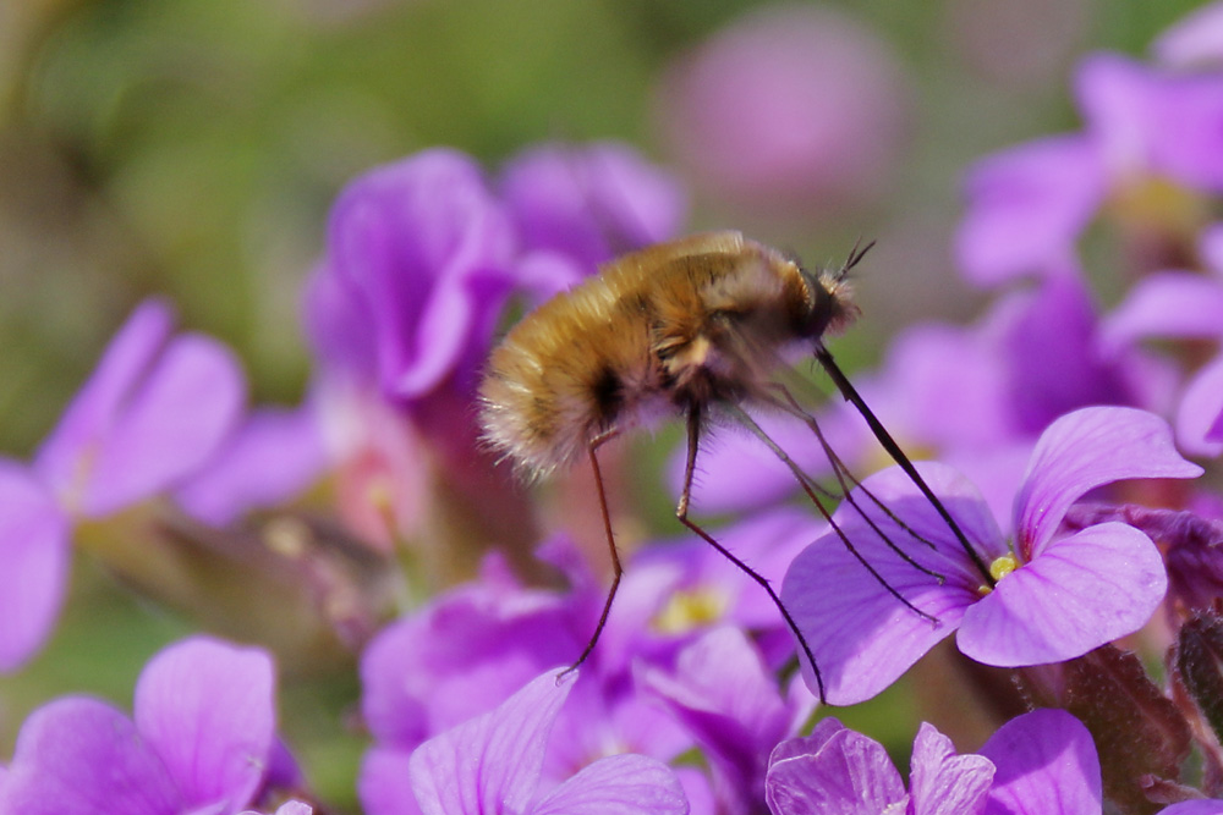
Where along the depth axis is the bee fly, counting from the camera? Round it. around 6 cm
